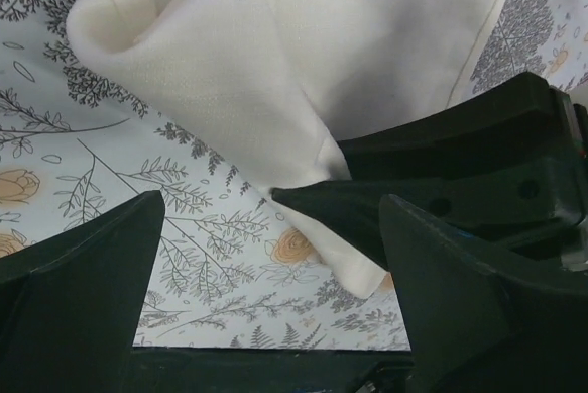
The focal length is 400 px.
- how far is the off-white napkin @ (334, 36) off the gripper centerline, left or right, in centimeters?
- Right: 3.0 cm
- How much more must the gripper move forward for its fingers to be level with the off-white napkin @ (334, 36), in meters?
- 0.081 m
